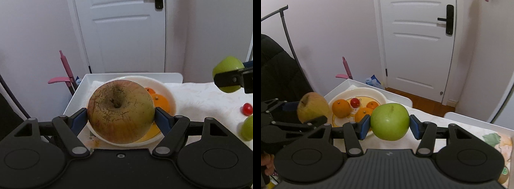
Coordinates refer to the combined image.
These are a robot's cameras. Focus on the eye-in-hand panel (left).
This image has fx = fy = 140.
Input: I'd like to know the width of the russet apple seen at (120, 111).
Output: Close to 2.6 inches.
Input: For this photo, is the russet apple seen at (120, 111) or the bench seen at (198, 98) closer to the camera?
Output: Pretty sure it's the russet apple.
